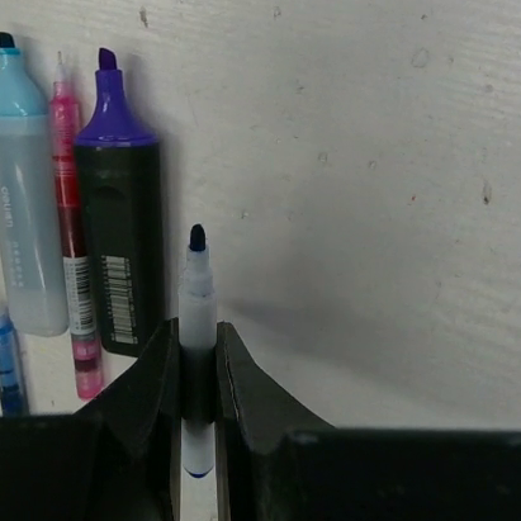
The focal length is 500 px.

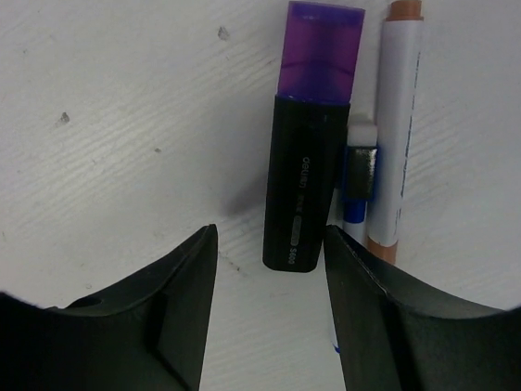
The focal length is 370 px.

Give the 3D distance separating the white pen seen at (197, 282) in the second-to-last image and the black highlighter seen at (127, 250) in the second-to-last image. 4.6 centimeters.
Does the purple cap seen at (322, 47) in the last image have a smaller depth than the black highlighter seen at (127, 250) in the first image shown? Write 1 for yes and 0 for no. 1
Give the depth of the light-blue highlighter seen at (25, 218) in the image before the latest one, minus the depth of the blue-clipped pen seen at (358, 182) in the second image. 2.3 centimeters.
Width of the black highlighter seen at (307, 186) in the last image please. 2.8 centimeters.
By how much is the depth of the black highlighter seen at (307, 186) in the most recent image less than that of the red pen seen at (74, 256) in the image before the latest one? 2.9 centimeters.
